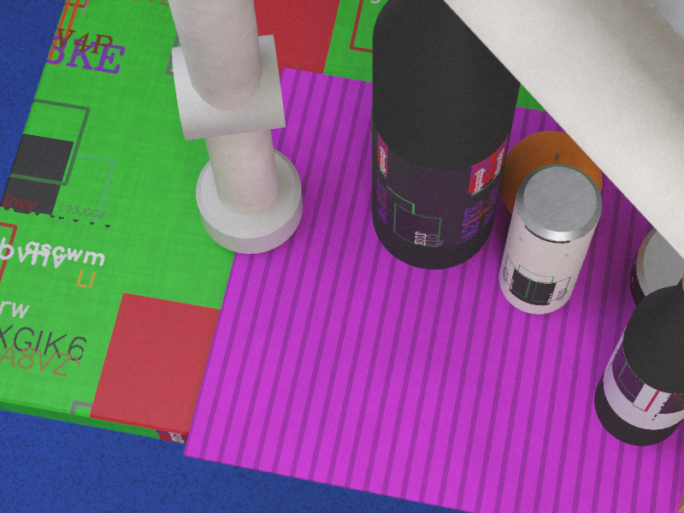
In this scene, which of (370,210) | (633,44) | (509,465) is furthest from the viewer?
(370,210)

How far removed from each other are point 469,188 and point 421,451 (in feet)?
0.609

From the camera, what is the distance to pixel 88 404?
940mm

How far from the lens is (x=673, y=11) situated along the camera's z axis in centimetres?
104.7

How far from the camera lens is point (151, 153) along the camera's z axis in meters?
1.016

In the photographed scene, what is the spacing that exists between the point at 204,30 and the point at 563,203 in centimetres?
26.6

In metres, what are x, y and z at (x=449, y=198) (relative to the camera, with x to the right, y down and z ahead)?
(0.068, -0.037, 0.866)

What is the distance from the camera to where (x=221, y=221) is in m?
0.952

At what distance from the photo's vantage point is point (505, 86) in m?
0.763

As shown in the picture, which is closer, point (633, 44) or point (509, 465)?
point (633, 44)

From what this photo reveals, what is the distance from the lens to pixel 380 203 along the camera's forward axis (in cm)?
92.2

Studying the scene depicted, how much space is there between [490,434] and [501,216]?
0.536ft

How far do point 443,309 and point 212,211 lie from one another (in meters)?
0.176

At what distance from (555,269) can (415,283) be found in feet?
0.406

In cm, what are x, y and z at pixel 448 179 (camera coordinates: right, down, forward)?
(6.6, -4.8, 84.0)

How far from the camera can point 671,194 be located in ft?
1.305

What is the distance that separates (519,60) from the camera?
0.401 meters

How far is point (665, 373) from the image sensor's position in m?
0.789

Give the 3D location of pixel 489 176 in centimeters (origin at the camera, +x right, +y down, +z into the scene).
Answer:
(9.3, -5.1, 86.3)

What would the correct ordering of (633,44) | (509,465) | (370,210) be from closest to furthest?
(633,44)
(509,465)
(370,210)

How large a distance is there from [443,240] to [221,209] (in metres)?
0.158
